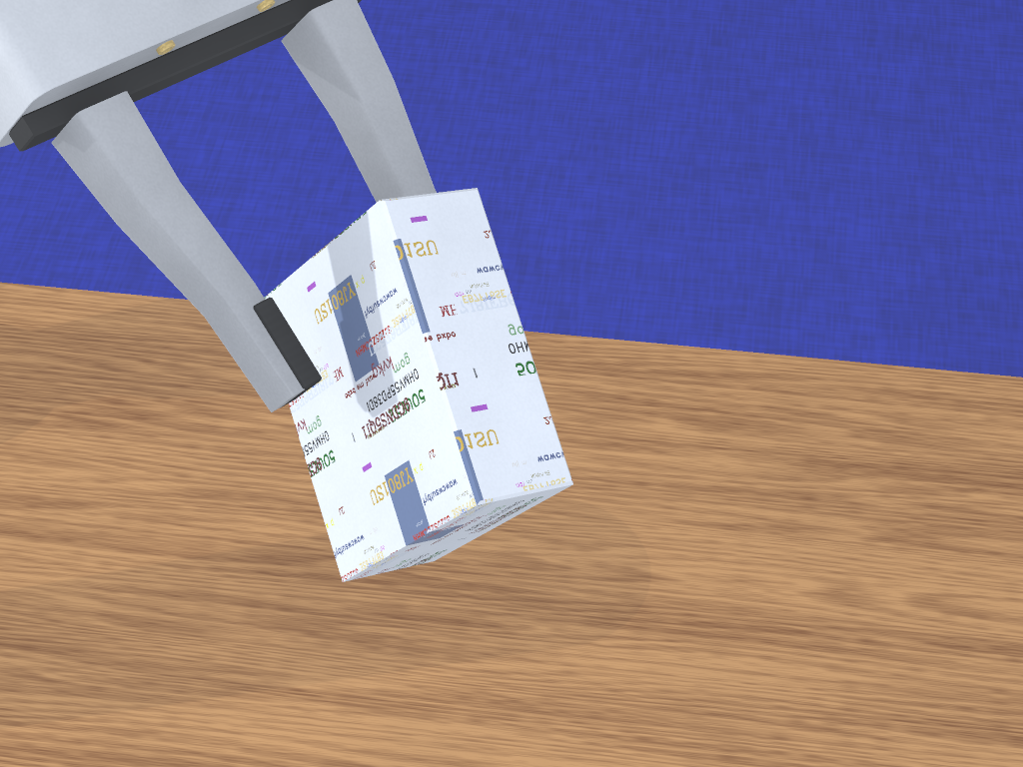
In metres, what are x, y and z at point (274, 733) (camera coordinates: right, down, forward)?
(-0.097, 0.143, 0.959)

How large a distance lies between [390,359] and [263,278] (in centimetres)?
171.7

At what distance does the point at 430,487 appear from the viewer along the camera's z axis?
58.6 centimetres

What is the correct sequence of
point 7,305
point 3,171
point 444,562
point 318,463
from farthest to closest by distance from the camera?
point 3,171, point 7,305, point 444,562, point 318,463

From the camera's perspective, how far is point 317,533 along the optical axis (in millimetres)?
1041

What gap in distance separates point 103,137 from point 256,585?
1.512 feet

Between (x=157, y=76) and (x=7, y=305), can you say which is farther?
(x=7, y=305)

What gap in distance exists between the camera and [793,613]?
39.74 inches

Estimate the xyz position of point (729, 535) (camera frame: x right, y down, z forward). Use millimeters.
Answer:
(97, 68, 1043)

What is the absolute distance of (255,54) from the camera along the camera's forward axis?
8.423 ft

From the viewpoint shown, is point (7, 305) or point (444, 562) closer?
point (444, 562)

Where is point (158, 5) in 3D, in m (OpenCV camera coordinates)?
(-0.089, -0.096, 0.594)

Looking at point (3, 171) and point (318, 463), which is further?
point (3, 171)

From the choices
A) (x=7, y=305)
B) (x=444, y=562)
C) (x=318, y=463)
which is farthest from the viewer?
(x=7, y=305)

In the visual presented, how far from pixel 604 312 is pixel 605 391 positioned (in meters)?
1.156

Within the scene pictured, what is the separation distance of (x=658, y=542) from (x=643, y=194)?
1.383 meters

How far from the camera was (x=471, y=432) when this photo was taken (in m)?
0.575

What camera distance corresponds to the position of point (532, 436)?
1.916ft

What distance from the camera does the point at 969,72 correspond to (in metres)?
2.556

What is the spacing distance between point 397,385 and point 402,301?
23 millimetres

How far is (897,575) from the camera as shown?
3.367ft

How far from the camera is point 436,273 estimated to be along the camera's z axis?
1.920 ft

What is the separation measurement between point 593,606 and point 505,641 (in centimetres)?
4.3
